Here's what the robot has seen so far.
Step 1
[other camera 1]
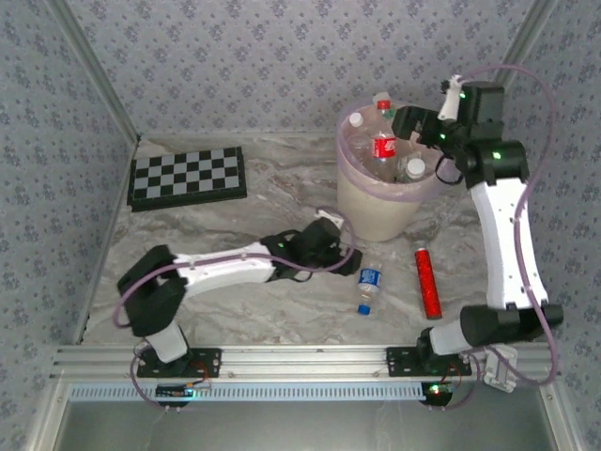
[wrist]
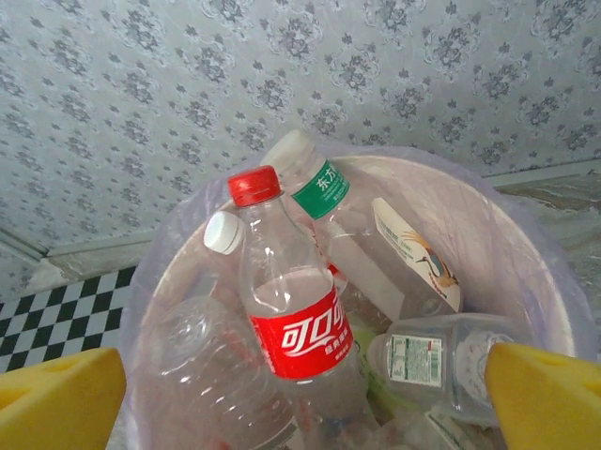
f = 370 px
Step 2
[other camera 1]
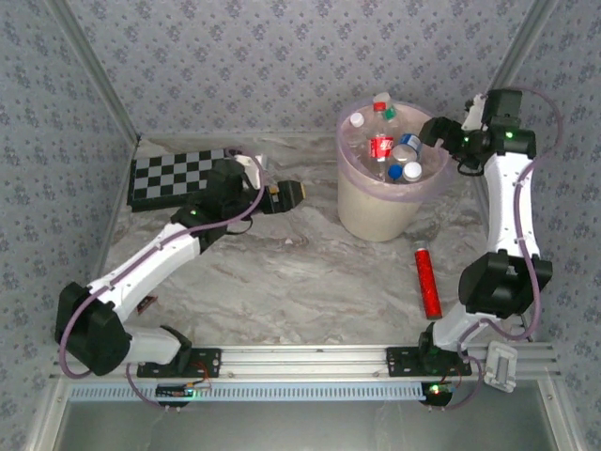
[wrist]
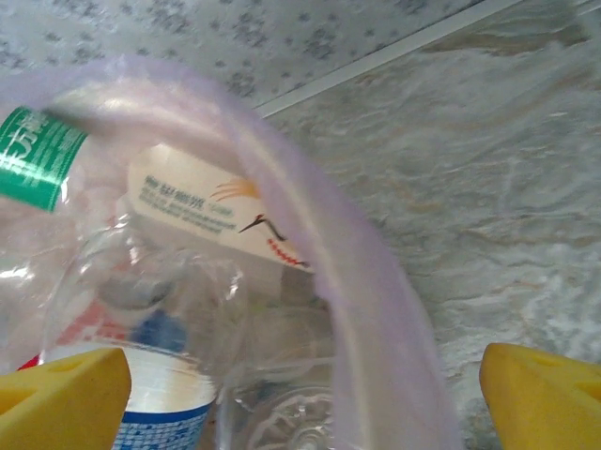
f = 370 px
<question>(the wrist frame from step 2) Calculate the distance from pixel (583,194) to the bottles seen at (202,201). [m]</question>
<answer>I get 0.33m.</answer>
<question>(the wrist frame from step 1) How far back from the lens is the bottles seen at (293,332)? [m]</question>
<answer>Roughly 0.21m from the viewpoint.</answer>
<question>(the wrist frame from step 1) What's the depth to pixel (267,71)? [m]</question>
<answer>It's 0.47m away.</answer>
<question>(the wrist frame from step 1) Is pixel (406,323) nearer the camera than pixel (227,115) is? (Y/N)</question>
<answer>Y</answer>
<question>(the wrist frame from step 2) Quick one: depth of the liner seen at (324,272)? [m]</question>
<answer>The depth is 0.09m.</answer>
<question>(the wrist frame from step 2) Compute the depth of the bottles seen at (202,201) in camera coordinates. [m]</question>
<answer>0.18m, roughly.</answer>
